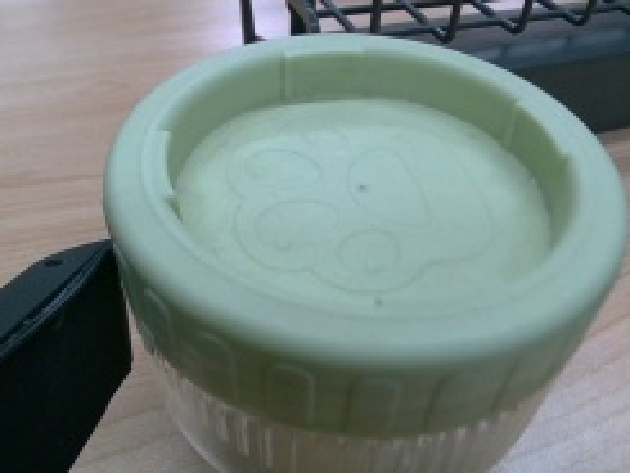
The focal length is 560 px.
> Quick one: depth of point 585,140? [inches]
Approximately 3.6in.
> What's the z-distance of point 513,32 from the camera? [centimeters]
18.4cm.
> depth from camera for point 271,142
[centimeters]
10.2cm or so.
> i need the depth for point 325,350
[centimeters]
It's 6.2cm away.
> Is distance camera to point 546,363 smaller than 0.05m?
No.
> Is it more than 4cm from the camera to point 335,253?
Yes.
